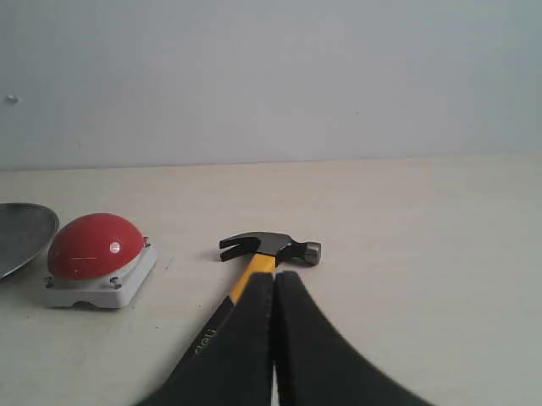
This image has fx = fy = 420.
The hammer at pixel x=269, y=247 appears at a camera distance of 44.8 cm.
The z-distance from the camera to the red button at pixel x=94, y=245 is 40.1 cm.
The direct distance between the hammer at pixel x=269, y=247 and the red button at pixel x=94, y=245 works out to 17.4 cm.
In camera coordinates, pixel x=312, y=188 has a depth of 62.9 cm.
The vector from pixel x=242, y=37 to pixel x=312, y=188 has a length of 24.9 cm.
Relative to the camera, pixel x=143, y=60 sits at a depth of 65.3 cm.
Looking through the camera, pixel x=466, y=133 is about 68.7 cm away.
